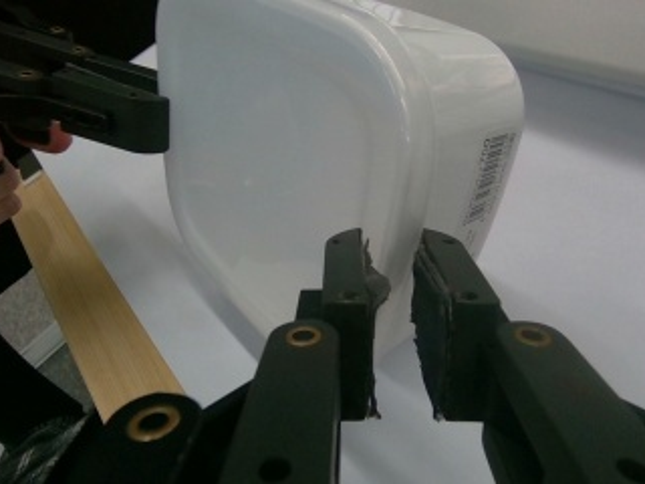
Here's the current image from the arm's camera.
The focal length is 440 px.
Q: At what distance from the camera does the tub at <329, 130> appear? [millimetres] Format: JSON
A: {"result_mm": 121}
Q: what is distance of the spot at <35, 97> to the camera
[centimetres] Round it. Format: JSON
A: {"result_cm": 17}
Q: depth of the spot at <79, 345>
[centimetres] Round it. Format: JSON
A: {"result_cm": 28}
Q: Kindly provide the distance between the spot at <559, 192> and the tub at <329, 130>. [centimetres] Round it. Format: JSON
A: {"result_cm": 14}
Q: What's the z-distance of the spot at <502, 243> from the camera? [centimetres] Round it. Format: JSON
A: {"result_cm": 20}
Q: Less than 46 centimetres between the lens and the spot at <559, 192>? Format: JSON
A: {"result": true}
